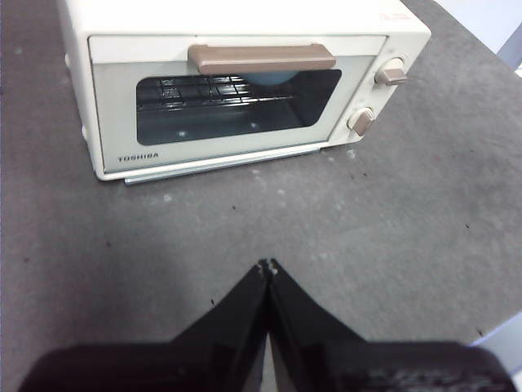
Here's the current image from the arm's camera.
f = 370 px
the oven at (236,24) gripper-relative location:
Left: 1.0 inches / up: 3.8 inches / forward: 9.3 inches
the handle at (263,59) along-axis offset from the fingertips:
9.1 inches
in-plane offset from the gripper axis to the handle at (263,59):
Left: 0.2 inches / up: 2.7 inches
